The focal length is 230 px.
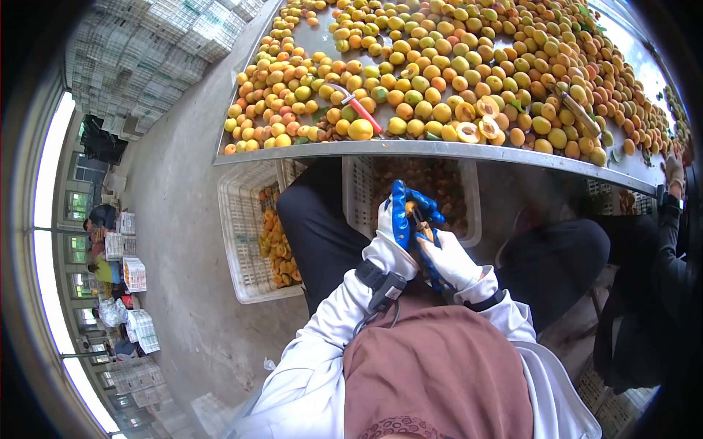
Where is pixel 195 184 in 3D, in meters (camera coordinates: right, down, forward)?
(-1.195, -0.250, 1.295)

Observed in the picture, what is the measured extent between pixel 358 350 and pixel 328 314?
113 millimetres

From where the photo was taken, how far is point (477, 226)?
493 mm

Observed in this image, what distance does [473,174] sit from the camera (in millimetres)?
493

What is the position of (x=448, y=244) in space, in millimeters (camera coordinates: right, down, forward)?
(145, 41, 347)

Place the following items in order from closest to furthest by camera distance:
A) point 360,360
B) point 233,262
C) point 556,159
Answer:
point 360,360 < point 556,159 < point 233,262

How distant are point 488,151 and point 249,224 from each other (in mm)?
930

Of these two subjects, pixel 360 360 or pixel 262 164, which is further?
pixel 262 164

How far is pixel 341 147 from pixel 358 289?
267mm

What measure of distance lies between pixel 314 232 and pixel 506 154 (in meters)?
0.392

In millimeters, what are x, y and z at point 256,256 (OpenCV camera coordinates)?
(-451, 161, 892)

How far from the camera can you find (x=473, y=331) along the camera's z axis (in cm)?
25.6

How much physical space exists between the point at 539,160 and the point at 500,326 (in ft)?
0.952

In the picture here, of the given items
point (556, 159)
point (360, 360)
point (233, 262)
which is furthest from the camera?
point (233, 262)

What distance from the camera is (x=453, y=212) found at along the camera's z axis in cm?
62.2

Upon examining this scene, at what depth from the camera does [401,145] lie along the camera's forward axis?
0.379 meters

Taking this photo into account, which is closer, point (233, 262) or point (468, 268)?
point (468, 268)

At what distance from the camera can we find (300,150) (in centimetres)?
45.6

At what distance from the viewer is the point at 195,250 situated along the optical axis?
49.47 inches

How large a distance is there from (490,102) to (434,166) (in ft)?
1.372

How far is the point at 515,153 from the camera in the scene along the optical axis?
31.0cm

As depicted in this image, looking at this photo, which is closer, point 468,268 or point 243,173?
point 468,268

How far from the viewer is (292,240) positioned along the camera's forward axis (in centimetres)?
45.9
